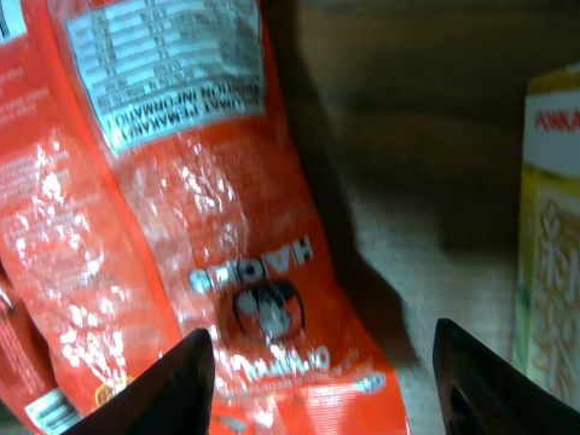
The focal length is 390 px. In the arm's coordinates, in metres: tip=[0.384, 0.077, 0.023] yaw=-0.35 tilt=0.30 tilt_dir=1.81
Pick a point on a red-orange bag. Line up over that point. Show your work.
Red-orange bag: at (109, 112)
Spot straight below the gripper: (317, 347)
Error right in the picture ≈ -0.050 m
Error up in the picture ≈ 0.058 m
Picture right, in the arm's axes = (cos(yaw), sin(yaw)) = (cos(-0.35), sin(-0.35)) = (0.939, -0.343)
Picture up, in the arm's axes = (-sin(yaw), cos(yaw)) = (0.343, 0.939)
Move = error right × picture right + error up × picture up = -0.050 × (0.939, -0.343) + 0.058 × (0.343, 0.939) = (-0.027, 0.072) m
Target = tip + move = (0.384, 0.077) + (-0.027, 0.072) = (0.357, 0.149) m
Length of the move = √((-0.027)² + 0.072²) = 0.077 m
Lined up to begin with (within 0.02 m)? 0.077 ≥ 0.02, so no
